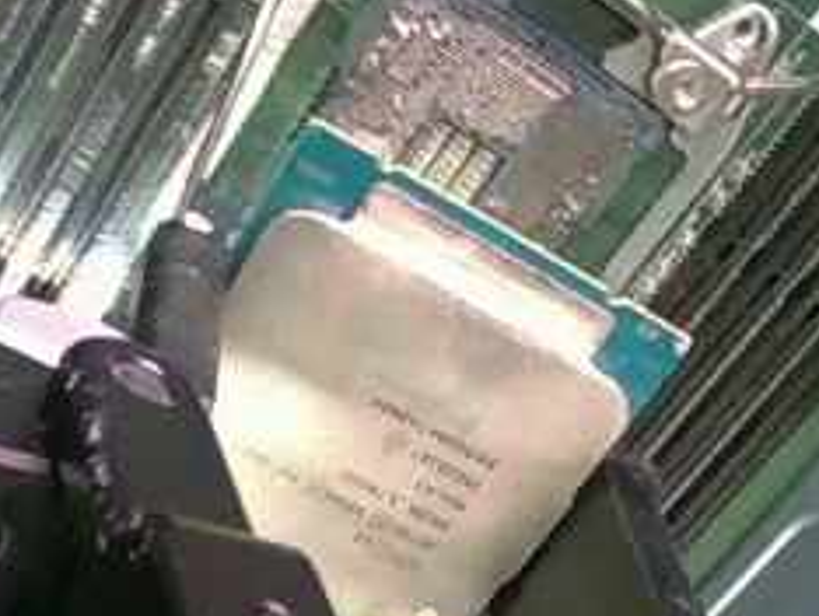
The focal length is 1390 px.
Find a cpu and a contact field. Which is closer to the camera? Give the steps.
Cpu: pixel (421, 435), depth ≈ 14.1 cm
Contact field: pixel (495, 103), depth ≈ 22.5 cm
Compare the depths: 14.1 < 22.5
Answer: cpu
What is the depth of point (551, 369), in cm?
13.7
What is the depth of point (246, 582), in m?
0.09
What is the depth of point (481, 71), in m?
0.22
